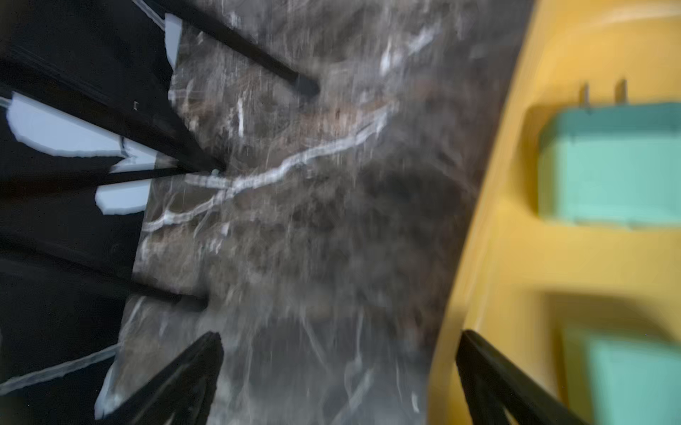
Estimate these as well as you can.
Prompt: How far does the hand need to go straight ahead to be even with the yellow tray near column 537, row 270?
Response: 0.034 m

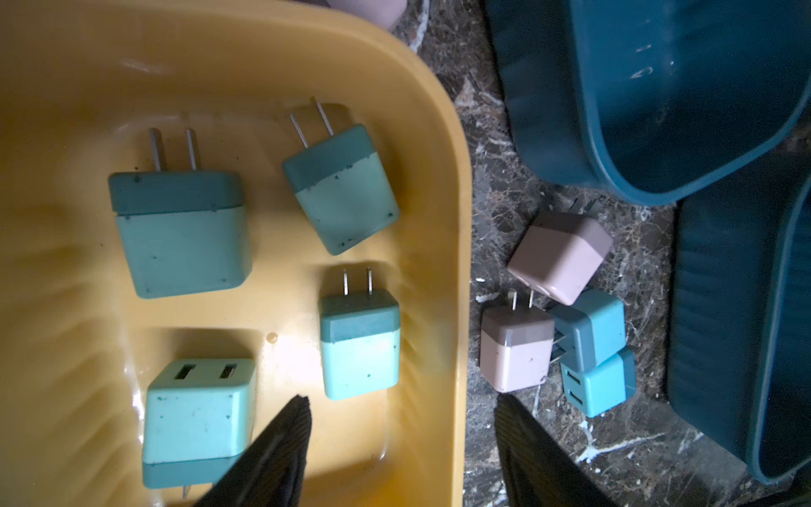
Prompt: How far does the hand need to go straight ahead to be even with the yellow plastic tray near column 111, row 69?
Response: 0.050 m

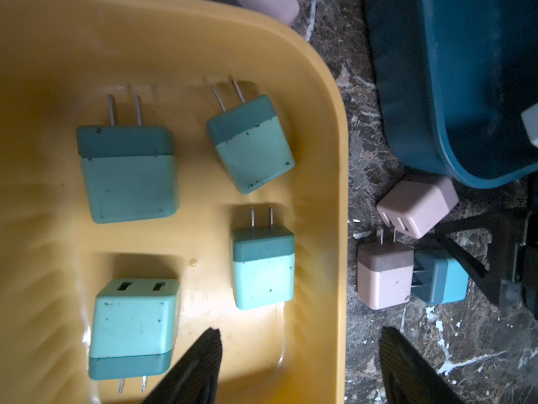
Prompt: How far does the hand need to go straight ahead to be even with the yellow plastic tray near column 51, row 49?
Response: 0.062 m

